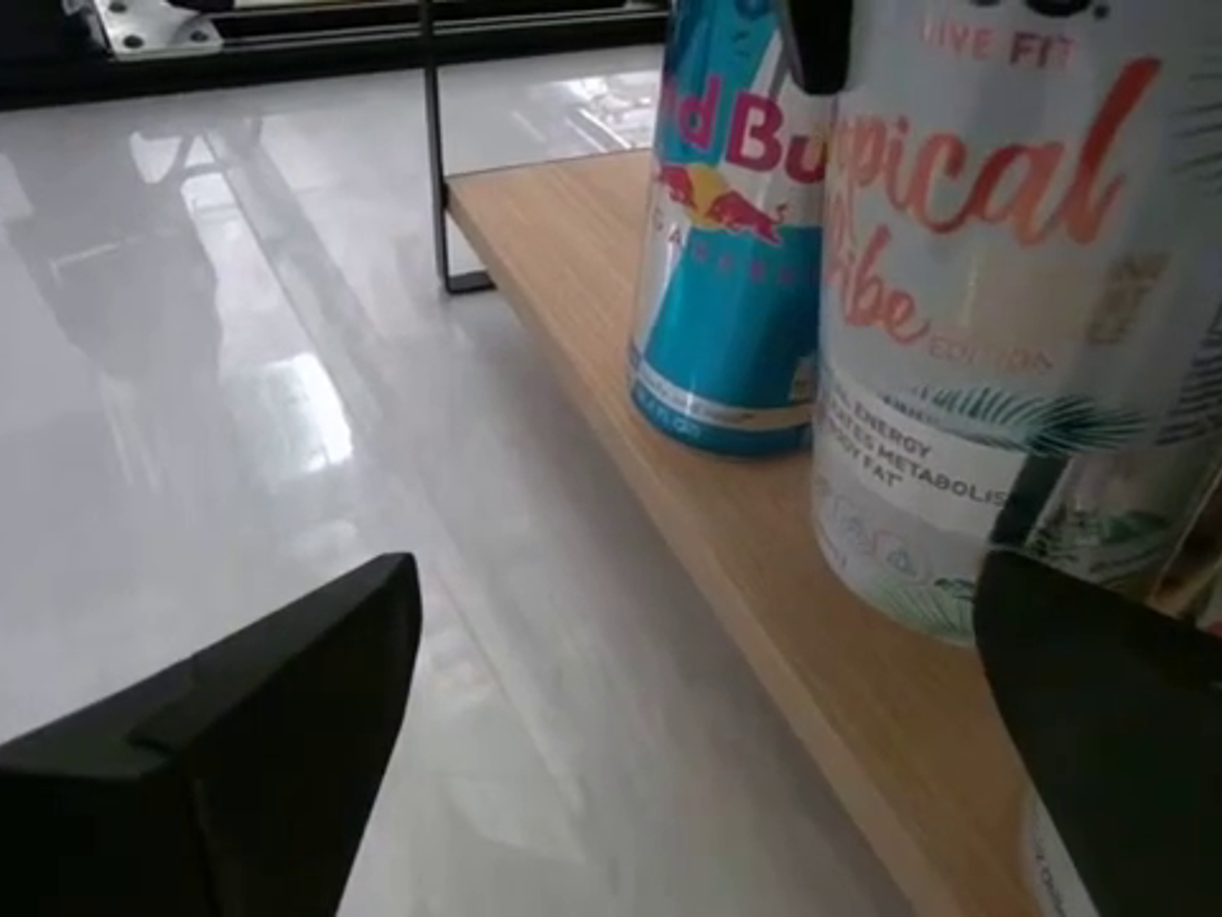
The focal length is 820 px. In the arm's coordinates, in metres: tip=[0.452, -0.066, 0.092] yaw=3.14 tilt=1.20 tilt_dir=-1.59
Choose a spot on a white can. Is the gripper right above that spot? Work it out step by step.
White can: at (1011, 304)
Going straight down, the gripper lands at: (653, 874)
Offset right in the image ≈ 0.028 m
Offset up in the image ≈ 0.006 m
Image right, in the arm's axes = (cos(yaw), sin(yaw)) = (cos(3.14), sin(3.14)) = (-1.000, 0.002)
Image up, in the arm's axes = (-sin(yaw), cos(yaw)) = (-0.002, -1.000)
Move = offset right × image right + offset up × image up = 0.028 × (-1.000, 0.002) + 0.006 × (-0.002, -1.000) = (-0.028, -0.006) m
Goal = tip + move = (0.452, -0.066) + (-0.028, -0.006) = (0.424, -0.072) m
Distance to move = √((-0.028)² + (-0.006)²) = 0.029 m
Lined up (within 0.02 m)? 0.029 ≥ 0.02, so no
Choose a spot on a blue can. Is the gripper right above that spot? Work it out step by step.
Blue can: at (737, 217)
Going straight down, the gripper lands at: (653, 874)
Offset right in the image ≈ 0.010 m
Offset up in the image ≈ 0.075 m
Image right, in the arm's axes = (cos(yaw), sin(yaw)) = (cos(3.14), sin(3.14)) = (-1.000, 0.002)
Image up, in the arm's axes = (-sin(yaw), cos(yaw)) = (-0.002, -1.000)
Move = offset right × image right + offset up × image up = 0.010 × (-1.000, 0.002) + 0.075 × (-0.002, -1.000) = (-0.010, -0.075) m
Goal = tip + move = (0.452, -0.066) + (-0.010, -0.075) = (0.442, -0.141) m
Distance to move = √((-0.010)² + (-0.075)²) = 0.076 m
Lined up (within 0.02 m)? 0.076 ≥ 0.02, so no
